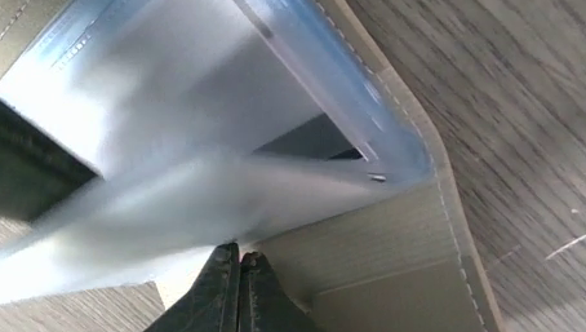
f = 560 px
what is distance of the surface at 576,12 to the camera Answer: 10 cm.
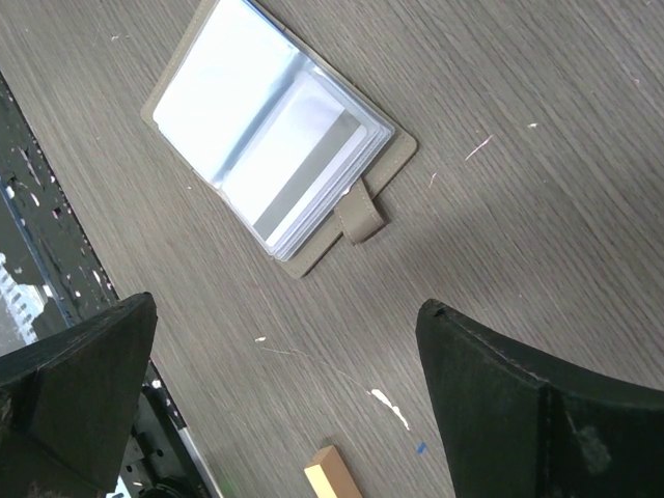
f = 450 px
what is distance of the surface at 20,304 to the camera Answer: 37 cm.
